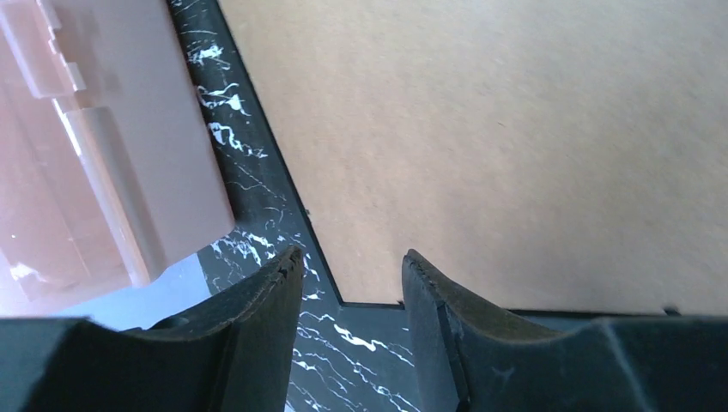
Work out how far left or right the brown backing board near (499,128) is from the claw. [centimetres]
Right: 6.6 centimeters
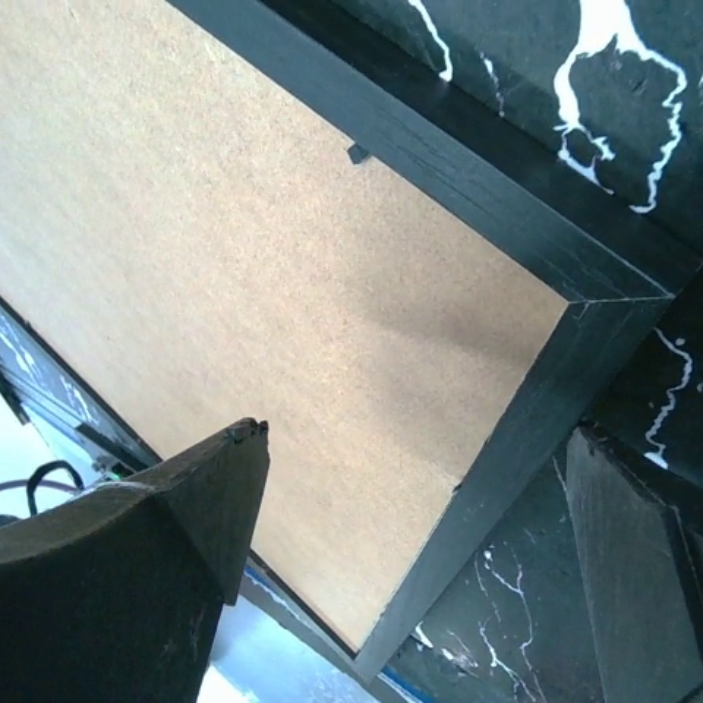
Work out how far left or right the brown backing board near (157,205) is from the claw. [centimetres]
Left: 9.4 centimeters
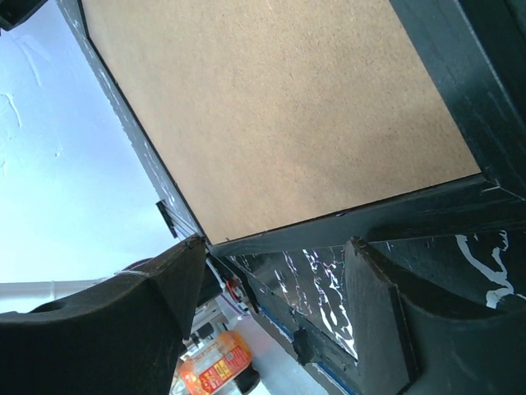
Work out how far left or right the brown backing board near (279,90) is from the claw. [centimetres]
Right: 0.3 centimeters
